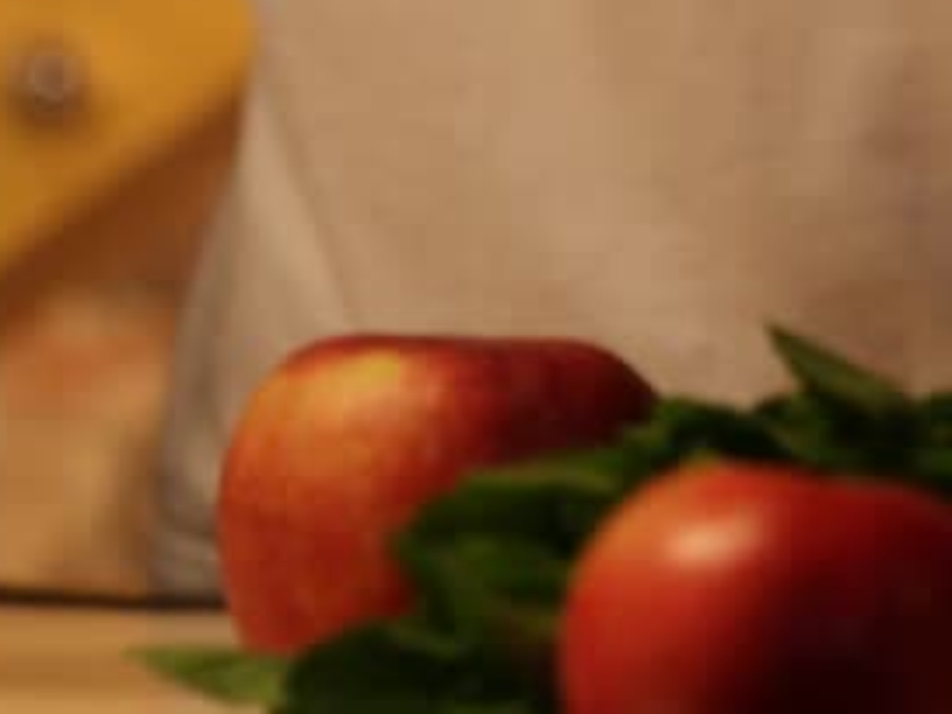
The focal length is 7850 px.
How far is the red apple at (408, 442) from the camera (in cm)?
142.3
